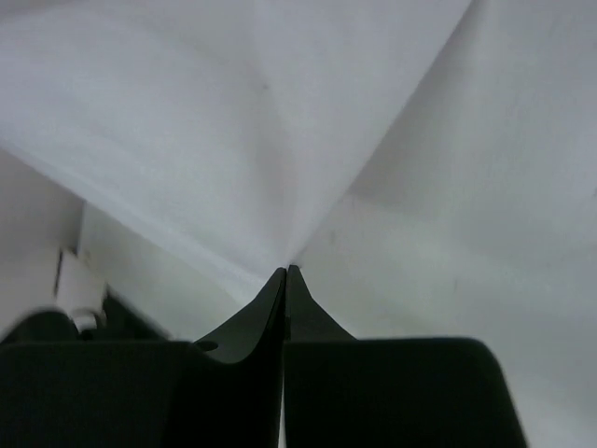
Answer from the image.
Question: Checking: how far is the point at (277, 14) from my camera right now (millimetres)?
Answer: 315

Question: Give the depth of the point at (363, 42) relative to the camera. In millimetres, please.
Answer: 287

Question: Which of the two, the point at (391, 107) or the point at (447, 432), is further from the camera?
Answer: point at (391, 107)

